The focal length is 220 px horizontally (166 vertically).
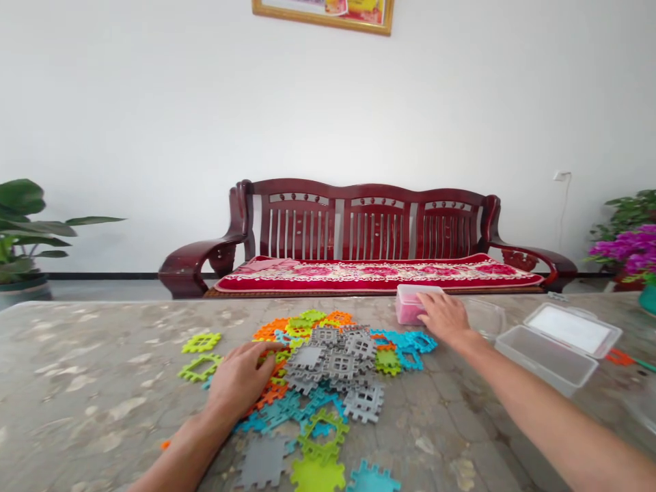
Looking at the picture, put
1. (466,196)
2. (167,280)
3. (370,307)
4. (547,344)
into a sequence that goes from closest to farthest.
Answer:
(547,344) → (370,307) → (167,280) → (466,196)

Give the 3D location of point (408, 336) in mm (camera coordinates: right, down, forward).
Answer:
(175, 260, 446)

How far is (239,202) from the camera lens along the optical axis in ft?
4.388

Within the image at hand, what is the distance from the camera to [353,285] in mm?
951

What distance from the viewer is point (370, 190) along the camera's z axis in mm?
1326

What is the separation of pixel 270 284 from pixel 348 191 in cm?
84.4

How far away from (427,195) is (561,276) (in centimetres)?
93.1

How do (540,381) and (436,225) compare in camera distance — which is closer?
(540,381)

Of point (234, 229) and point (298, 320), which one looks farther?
point (234, 229)

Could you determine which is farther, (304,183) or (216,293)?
(304,183)

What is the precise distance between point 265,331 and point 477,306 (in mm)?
505

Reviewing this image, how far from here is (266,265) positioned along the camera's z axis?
1277 millimetres

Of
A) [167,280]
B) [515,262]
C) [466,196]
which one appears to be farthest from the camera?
[466,196]

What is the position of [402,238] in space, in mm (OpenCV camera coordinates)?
(507, -73, 1391)

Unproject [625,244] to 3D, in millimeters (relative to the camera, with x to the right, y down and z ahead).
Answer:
(864, -4, 481)

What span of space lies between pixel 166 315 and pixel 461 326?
672 millimetres

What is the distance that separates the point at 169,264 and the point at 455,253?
1559 millimetres

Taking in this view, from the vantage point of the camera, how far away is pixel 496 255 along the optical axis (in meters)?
1.296

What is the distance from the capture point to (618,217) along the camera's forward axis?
1.307 metres

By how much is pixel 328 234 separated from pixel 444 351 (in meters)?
1.080

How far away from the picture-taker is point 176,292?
95.6 cm

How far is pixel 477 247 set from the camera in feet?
4.525

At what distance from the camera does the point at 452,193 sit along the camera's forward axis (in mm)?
1355
